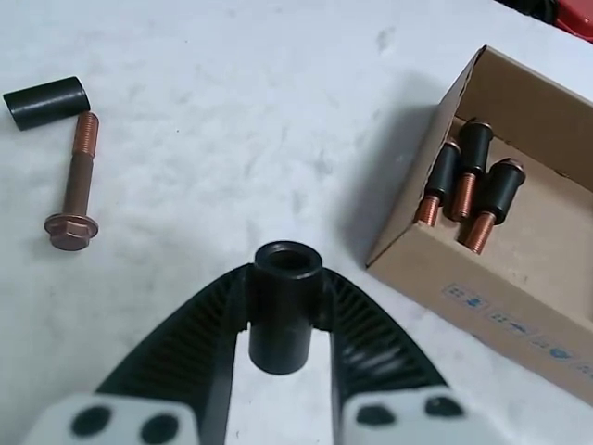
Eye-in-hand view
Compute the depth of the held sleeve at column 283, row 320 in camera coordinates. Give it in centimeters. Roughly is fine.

roughly 12 cm

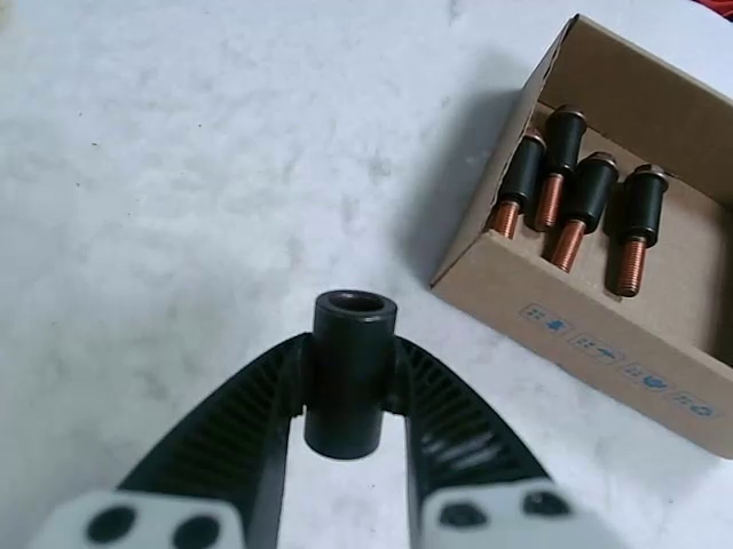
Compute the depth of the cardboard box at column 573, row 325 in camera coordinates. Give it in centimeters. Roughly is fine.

roughly 19 cm

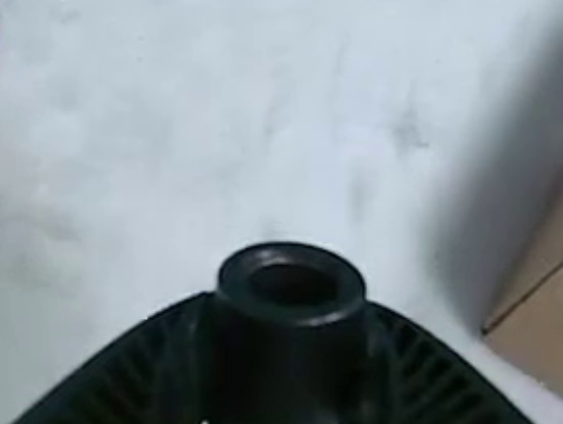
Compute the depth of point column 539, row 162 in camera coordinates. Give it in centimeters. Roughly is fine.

roughly 28 cm

